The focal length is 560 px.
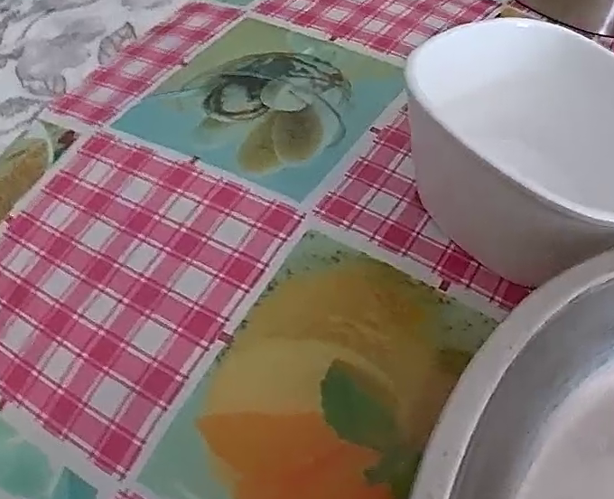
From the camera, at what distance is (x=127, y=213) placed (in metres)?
0.230

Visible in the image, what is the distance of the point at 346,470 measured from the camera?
165 millimetres

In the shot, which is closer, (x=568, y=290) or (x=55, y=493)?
(x=568, y=290)

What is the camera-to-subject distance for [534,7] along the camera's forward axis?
351 mm

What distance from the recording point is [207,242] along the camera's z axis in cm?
21.9

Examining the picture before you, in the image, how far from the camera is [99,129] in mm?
265

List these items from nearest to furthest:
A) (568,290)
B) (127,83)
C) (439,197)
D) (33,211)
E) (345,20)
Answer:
(568,290), (439,197), (33,211), (127,83), (345,20)

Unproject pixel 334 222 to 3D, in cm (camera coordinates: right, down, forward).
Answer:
(1.1, -1.1, 22.4)

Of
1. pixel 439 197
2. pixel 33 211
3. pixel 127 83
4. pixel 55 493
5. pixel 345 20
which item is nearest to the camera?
pixel 55 493

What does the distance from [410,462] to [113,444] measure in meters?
0.100

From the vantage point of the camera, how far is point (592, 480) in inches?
5.19

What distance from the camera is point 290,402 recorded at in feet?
0.587

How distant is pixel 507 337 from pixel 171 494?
0.374ft

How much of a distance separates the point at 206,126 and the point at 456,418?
7.69 inches

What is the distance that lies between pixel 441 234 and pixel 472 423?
4.71 inches

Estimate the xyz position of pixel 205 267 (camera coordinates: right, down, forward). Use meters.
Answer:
(-0.039, 0.006, 0.212)

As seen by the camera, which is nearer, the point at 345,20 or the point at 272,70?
the point at 272,70

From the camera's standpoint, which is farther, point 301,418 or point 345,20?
point 345,20

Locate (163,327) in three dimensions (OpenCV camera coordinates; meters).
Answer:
(-0.053, 0.026, 0.197)

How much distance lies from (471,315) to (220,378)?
94 millimetres

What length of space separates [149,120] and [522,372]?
21.4cm

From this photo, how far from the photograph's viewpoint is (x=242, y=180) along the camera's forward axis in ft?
0.783

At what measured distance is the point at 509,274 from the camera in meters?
0.200
